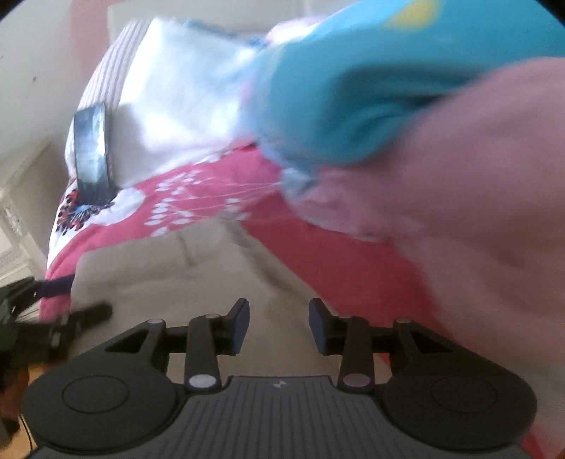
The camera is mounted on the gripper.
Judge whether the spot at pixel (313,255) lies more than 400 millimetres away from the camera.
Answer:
no
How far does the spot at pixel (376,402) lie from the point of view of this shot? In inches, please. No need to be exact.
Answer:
2 inches
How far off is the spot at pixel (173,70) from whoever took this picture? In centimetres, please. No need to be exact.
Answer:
39 centimetres
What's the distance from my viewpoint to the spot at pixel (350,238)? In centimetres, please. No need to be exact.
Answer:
25 centimetres
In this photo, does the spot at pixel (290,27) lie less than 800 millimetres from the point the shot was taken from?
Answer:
yes
